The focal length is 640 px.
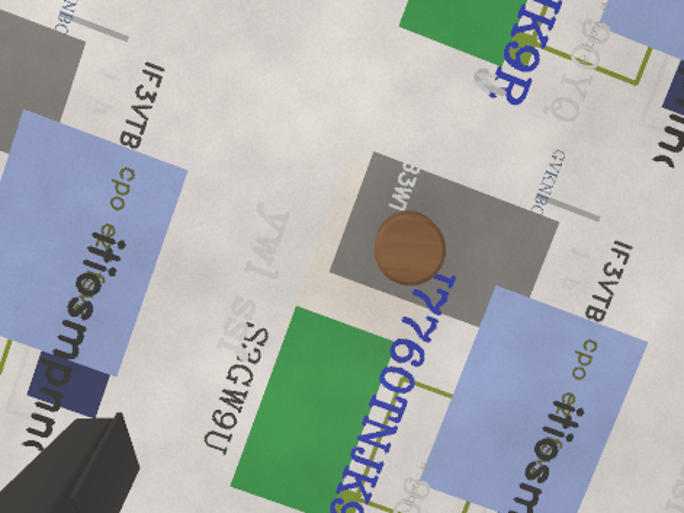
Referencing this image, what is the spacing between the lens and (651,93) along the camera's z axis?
216 millimetres

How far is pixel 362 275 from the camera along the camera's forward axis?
0.231 m

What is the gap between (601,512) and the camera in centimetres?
23.4

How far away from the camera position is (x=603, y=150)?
219 mm

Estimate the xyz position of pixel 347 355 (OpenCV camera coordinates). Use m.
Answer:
(0.002, 0.036, 0.234)

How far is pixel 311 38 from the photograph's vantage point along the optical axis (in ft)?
0.730

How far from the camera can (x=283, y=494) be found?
242mm

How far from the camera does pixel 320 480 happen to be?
24.1 centimetres

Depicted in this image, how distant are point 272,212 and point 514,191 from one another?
87mm

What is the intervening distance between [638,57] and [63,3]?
7.89 inches

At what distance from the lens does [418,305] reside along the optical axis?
0.230m

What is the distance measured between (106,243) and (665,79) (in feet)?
0.678

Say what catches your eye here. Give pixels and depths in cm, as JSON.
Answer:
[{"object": "cylinder", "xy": [410, 247], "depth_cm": 19.9}]

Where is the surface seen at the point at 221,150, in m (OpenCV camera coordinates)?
(-0.042, -0.037, 0.229)
